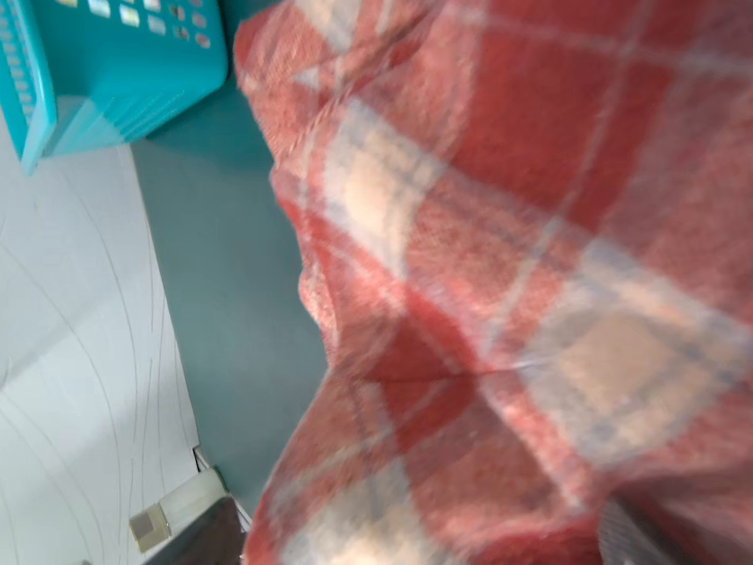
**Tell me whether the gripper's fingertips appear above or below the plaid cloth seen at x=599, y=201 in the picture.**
Below

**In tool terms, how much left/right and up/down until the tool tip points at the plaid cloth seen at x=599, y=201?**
2 inches to the right; 3 inches up

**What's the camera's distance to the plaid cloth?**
Approximately 3 inches

